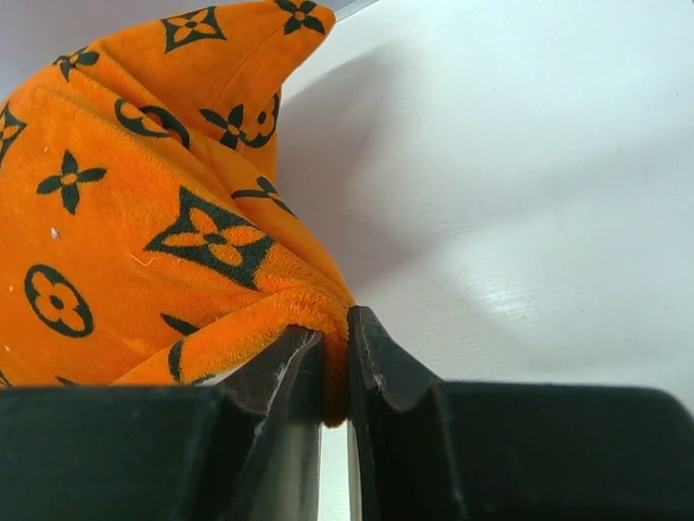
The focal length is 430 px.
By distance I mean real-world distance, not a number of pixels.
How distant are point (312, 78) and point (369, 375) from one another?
50.7 cm

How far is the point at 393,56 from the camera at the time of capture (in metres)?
0.481

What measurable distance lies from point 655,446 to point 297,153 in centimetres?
50.0

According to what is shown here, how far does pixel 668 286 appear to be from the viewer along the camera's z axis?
0.323 m

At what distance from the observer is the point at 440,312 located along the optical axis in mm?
400

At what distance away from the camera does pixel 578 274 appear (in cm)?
35.2

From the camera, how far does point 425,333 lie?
40.3 cm

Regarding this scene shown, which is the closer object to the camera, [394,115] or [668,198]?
[668,198]

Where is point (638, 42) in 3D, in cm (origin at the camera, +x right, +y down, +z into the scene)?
(26.3, -19.6, 36.8)

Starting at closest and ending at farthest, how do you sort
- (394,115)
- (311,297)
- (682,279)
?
(311,297) → (682,279) → (394,115)

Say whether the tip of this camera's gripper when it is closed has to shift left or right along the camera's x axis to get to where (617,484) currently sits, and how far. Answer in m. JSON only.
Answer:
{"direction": "right", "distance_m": 0.022}

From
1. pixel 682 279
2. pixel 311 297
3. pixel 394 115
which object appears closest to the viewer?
pixel 311 297

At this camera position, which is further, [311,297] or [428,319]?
[428,319]

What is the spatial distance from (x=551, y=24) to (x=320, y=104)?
0.255 metres

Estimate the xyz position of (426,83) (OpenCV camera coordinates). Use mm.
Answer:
(92, -195, 454)

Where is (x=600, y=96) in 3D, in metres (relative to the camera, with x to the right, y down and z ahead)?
(0.231, -0.150, 0.372)

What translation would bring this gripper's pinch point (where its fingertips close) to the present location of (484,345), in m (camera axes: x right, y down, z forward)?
(0.130, 0.054, 0.228)

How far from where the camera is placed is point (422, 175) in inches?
17.00

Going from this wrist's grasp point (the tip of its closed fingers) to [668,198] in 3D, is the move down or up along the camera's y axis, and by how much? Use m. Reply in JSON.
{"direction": "up", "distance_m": 0.072}

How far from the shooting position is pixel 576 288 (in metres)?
0.351

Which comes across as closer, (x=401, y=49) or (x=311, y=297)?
(x=311, y=297)

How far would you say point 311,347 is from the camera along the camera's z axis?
100 millimetres

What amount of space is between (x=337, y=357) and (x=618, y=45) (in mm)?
425

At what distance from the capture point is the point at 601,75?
376 mm

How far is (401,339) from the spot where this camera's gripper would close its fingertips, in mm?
277

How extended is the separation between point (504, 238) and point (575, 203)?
0.065m

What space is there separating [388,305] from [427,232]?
0.082 meters
